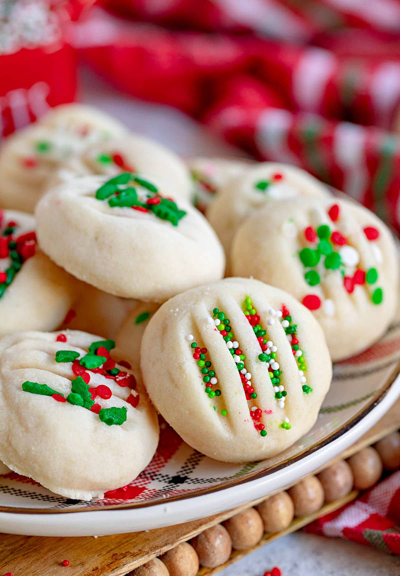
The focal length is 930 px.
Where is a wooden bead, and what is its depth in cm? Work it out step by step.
Position in the image: (307, 496)
Opposite edges: (300, 515), (314, 476)
Apparent size = sqrt((314 - 300)^2 + (515 - 476)^2) = 41 px
Real size: about 1.1 cm
Depth = focal length * real size / apparent size = 930 * 1.1 / 41 = 25.0 cm
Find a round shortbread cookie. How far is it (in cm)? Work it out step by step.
Position in the image: (236, 368)
Opposite edges: (149, 323), (319, 409)
Apparent size = sqrt((319 - 149)^2 + (409 - 323)^2) = 191 px
Real size: about 4.6 cm
Depth = focal length * real size / apparent size = 930 * 4.6 / 191 = 22.4 cm
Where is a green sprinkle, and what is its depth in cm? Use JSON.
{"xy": [38, 389], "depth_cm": 21.6}
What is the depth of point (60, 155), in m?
0.314
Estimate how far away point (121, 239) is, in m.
0.239
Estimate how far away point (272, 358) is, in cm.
22.7
